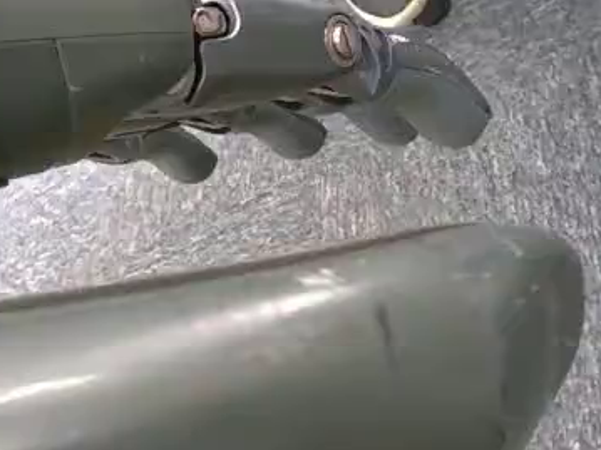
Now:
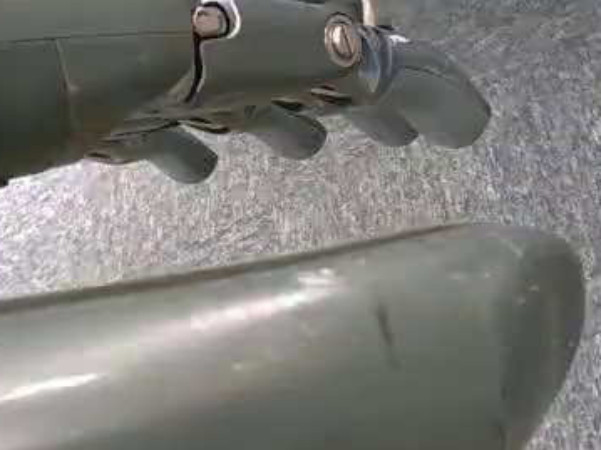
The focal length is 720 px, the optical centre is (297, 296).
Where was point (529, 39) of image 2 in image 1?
[591, 6]
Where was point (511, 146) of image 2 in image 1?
[565, 119]
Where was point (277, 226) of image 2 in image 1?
[317, 192]
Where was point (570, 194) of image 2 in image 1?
out of view
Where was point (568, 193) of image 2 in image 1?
out of view
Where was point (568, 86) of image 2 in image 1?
out of view
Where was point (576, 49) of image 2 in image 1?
out of view
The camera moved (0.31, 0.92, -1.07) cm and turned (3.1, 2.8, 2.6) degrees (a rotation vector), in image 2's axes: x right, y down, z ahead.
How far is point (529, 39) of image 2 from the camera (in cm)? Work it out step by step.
Same point in image 1: (591, 6)
Lens distortion: small
With the camera's turn undone = (591, 6) rotated by (-3.1, -2.8, -2.6) degrees = (533, 43)
Parallax in x = 533 - 529 = 4 px, too small to triangulate
Depth by eye ≈ 97.9 cm
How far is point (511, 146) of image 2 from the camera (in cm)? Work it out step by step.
Same point in image 1: (565, 119)
Lens distortion: small
With the camera's turn undone = (565, 119) rotated by (-3.1, -2.8, -2.6) degrees = (516, 152)
Parallax in y = 152 - 146 = 6 px, too small to triangulate
Depth by eye ≈ 91.7 cm
